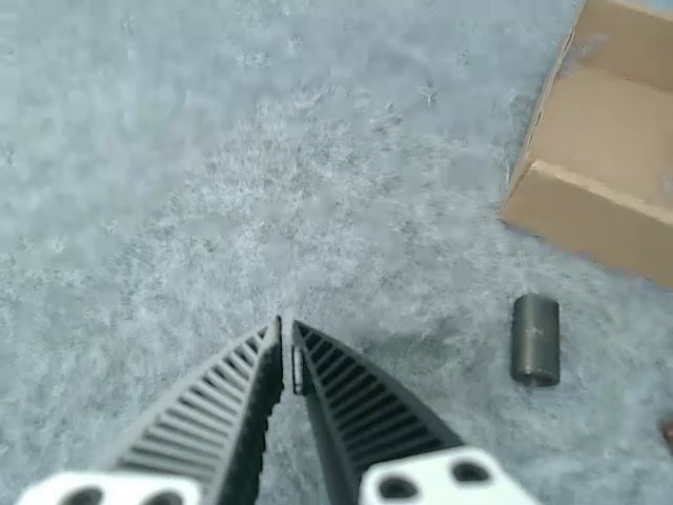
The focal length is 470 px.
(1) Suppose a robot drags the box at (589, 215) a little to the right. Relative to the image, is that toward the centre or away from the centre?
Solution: away from the centre
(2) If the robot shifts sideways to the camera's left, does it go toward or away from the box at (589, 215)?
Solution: away from
